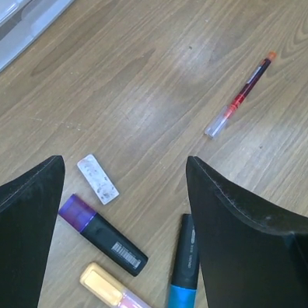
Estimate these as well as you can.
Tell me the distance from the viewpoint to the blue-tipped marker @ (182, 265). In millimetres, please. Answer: 313 millimetres
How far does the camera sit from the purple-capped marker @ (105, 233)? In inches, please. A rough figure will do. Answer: 12 inches
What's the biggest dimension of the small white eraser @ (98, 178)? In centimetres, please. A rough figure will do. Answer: 6 centimetres
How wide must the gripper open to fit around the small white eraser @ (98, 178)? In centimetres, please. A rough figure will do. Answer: 2 centimetres
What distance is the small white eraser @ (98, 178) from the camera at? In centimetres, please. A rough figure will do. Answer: 33 centimetres
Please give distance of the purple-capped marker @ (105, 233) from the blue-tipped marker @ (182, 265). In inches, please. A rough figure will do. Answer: 3 inches
